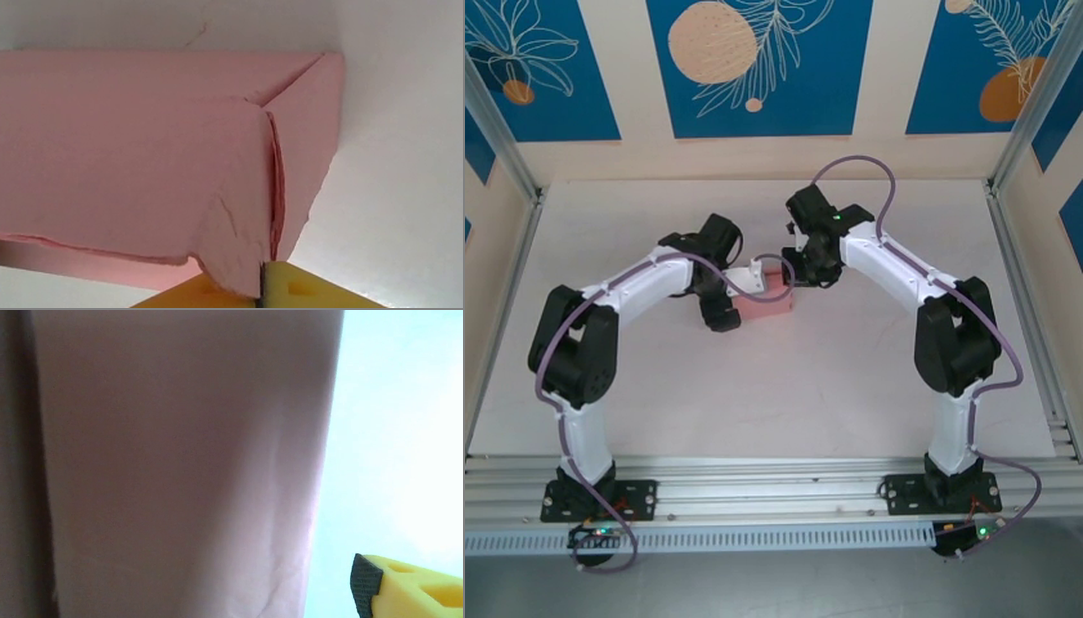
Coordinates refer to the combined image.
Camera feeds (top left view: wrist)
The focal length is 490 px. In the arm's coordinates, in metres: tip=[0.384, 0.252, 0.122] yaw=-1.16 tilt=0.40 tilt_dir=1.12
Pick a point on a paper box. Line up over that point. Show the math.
Paper box: pixel (49, 164)
Where the gripper would land: (331, 158)
Offset right in the image ≈ -0.036 m
Offset up in the image ≈ 0.025 m
Image right, in the arm's axes = (cos(yaw), sin(yaw)) = (cos(-1.16), sin(-1.16)) = (0.399, -0.917)
Image up, in the arm's axes = (-sin(yaw), cos(yaw)) = (0.917, 0.399)
Move = offset right × image right + offset up × image up = -0.036 × (0.399, -0.917) + 0.025 × (0.917, 0.399) = (0.009, 0.043) m
Target = tip + move = (0.384, 0.252) + (0.009, 0.043) = (0.393, 0.295) m
Distance to move = √(0.009² + 0.043²) = 0.044 m
Already lined up (within 0.02 m)? 0.044 ≥ 0.02, so no
